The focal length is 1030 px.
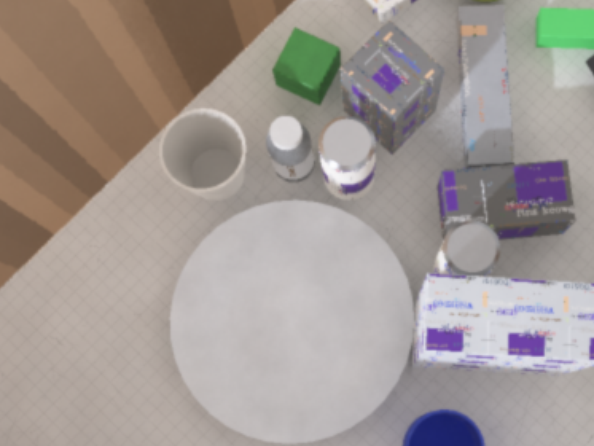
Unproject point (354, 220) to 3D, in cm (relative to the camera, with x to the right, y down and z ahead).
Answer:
(5.9, -0.2, 105.7)

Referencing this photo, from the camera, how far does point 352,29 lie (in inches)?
43.87

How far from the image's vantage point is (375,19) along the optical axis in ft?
3.658

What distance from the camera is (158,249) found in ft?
3.545

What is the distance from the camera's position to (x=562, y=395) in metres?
1.023

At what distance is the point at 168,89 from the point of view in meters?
1.700

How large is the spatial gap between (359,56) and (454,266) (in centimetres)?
21.9

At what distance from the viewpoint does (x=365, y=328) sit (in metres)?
1.045

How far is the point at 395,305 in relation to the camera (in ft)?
3.411

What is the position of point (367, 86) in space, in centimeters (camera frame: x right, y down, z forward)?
(6.6, -12.8, 96.2)

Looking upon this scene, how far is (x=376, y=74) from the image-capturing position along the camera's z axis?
96.4 centimetres

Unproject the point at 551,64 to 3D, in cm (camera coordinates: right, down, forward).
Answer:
(27.6, -17.2, 109.2)

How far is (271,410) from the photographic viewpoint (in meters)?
1.030

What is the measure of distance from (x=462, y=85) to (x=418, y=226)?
0.156 metres
